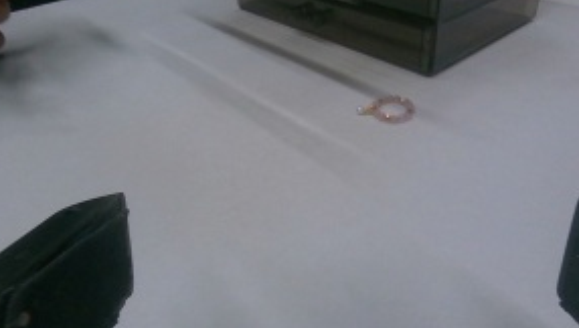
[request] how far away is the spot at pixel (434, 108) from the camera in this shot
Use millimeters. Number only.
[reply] 266
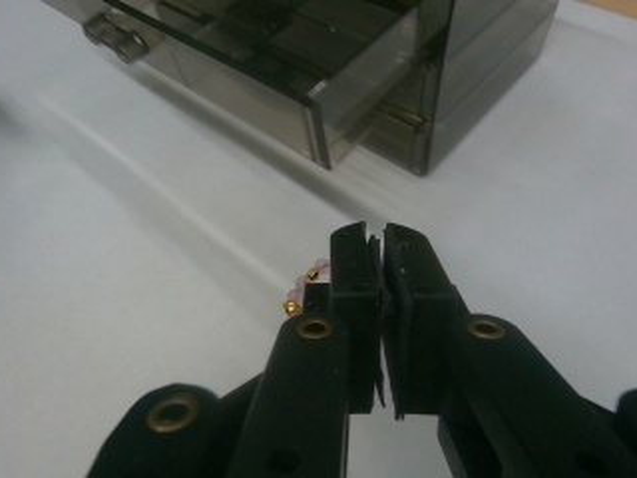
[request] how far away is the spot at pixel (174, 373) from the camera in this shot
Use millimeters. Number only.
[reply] 187
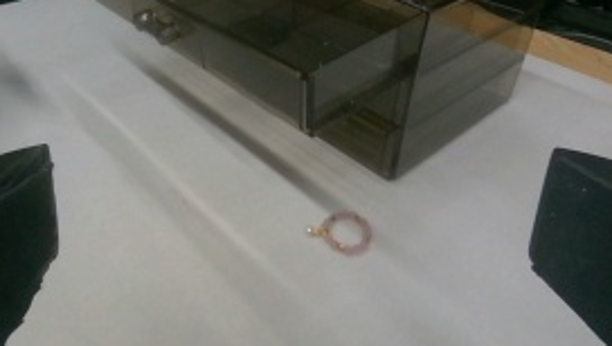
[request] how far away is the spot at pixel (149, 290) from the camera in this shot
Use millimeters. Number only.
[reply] 226
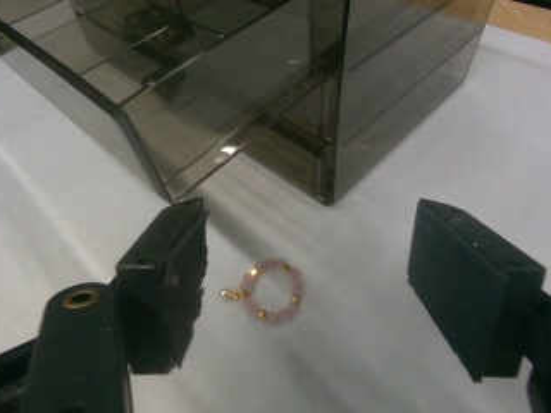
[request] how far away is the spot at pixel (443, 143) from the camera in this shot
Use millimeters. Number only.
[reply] 202
